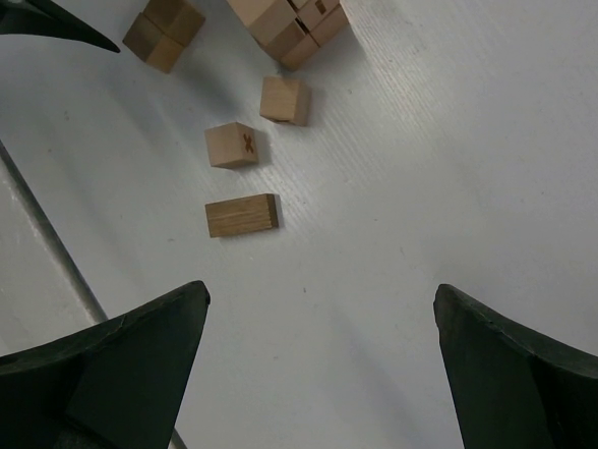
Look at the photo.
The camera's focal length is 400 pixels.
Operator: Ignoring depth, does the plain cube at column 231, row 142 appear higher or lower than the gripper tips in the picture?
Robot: Higher
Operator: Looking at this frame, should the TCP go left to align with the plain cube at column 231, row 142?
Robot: Yes
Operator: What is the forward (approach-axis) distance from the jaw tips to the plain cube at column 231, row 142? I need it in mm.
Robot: ~182 mm
